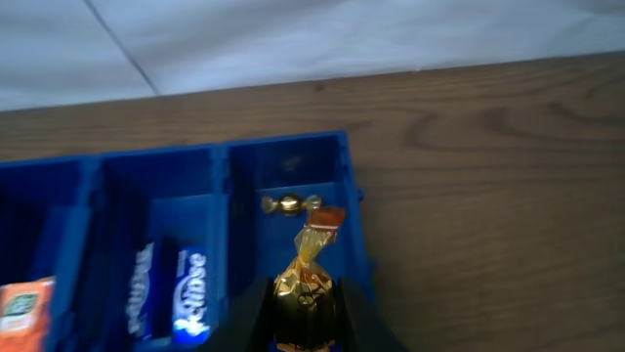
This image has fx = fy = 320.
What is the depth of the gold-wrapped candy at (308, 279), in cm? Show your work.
Actual size ≈ 1.5 cm
Edge pixels: (278, 277), (331, 281)
Size in pixels = √((331 - 278)² + (281 - 277)²) = 53 px
Distance = focal length × actual size / size in pixels = 320 × 1.5 / 53 = 9.1 cm
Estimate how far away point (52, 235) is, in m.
0.29
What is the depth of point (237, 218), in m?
0.24
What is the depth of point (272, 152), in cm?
25.7
